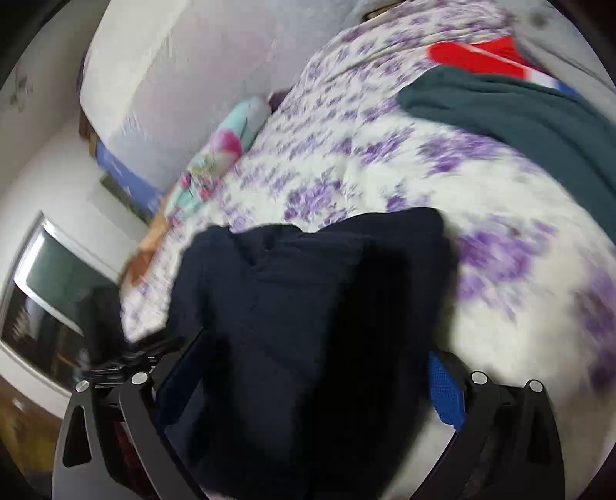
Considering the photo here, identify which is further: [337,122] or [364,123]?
[337,122]

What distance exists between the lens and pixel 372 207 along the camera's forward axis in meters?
0.163

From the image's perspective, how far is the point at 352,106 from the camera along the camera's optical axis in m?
0.315

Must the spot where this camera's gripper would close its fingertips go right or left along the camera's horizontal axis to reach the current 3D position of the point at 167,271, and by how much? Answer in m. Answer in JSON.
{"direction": "left", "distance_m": 0.361}

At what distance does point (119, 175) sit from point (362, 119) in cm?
184.3

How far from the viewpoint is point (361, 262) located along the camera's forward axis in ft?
0.332

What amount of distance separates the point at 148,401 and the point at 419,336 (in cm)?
10.6

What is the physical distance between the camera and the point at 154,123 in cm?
79.0

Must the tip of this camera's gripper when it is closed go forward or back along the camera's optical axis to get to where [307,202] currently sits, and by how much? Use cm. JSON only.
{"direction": "forward", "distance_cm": 10.3}

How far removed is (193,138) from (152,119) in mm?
248

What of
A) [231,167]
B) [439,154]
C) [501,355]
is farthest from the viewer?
[231,167]

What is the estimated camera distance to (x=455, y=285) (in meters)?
0.095

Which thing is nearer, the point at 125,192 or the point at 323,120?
the point at 323,120

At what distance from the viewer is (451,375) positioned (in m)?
0.065

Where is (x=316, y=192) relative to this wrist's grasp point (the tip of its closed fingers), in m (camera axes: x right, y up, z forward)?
(0.005, 0.105, 0.102)

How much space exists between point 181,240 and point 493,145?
0.684m

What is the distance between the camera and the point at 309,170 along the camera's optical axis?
0.274 m

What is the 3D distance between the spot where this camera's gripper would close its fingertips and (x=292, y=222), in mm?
127

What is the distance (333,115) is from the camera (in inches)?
13.83

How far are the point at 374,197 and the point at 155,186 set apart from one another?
1.450 metres

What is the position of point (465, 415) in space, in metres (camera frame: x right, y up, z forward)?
(0.046, -0.045, 0.047)

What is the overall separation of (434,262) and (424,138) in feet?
0.403

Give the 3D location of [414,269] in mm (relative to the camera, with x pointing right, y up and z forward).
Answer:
(49, -4, 104)

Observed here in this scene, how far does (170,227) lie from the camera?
2.774 ft

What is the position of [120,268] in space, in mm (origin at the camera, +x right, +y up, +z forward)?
(-1555, -57, 1485)

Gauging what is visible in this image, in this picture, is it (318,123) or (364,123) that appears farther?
(318,123)

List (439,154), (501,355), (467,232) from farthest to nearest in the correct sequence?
(439,154)
(467,232)
(501,355)
